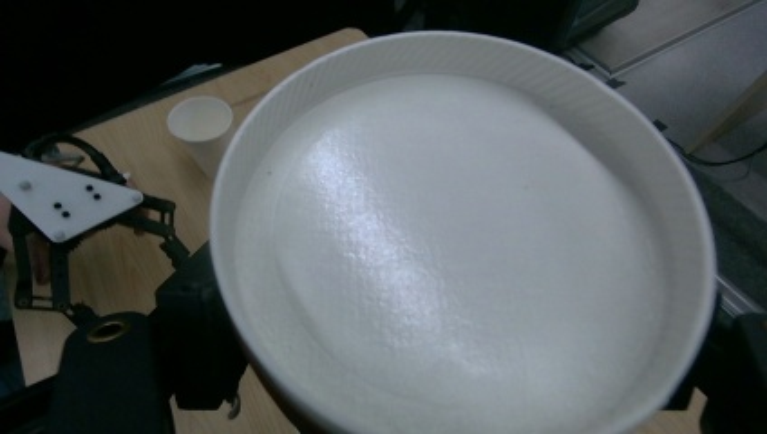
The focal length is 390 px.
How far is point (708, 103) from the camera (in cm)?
148.1
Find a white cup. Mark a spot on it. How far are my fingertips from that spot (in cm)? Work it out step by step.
Where the fingertips would meet: at (413, 239), depth ≈ 11.2 cm
White cup: at (201, 116), depth ≈ 47.5 cm
Ahead = object depth - fingertip depth = 47.5 - 11.2 = 36.3 cm
Right of the fingertips ≈ -22.8 cm
Down from the fingertips ≈ -12.8 cm
Distance = √(ahead² + right² + down²) = √(36.3² + (-22.8)² + (-12.8)²) = 44.7 cm
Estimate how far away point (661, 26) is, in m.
1.715
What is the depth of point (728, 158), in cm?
135.2
